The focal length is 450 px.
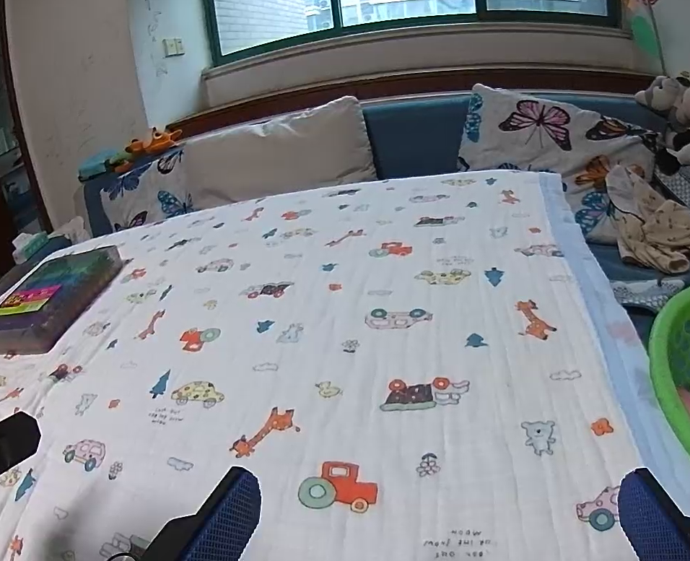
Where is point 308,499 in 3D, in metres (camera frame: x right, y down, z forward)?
(-0.024, 0.118, 0.223)

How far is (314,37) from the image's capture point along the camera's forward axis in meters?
2.003

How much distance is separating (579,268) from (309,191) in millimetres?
472

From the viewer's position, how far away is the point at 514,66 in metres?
1.588

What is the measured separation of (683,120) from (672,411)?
1311 millimetres

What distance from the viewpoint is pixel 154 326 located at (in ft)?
1.452

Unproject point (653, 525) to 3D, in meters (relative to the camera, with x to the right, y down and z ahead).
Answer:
(0.065, 0.052, 0.068)

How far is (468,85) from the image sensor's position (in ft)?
5.006

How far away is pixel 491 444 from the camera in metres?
0.228

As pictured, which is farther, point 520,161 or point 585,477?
point 520,161

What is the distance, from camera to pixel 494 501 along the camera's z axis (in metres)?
0.195

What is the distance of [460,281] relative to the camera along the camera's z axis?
389mm

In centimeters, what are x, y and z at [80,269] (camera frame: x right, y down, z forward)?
(-39.1, -3.0, 57.0)

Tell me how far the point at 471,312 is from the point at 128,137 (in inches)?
70.33

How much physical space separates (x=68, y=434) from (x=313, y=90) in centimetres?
160.7

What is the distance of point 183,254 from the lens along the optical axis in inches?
23.69

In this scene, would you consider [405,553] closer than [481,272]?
Yes

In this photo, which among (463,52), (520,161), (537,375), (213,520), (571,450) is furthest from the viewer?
(463,52)

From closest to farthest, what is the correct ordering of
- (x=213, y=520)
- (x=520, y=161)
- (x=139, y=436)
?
(x=213, y=520) → (x=139, y=436) → (x=520, y=161)

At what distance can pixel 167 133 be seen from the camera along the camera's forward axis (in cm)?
177.2

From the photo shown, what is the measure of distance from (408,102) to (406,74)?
321 mm

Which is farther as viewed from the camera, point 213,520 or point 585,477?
point 585,477

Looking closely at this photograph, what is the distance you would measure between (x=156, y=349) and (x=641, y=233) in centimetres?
106.9
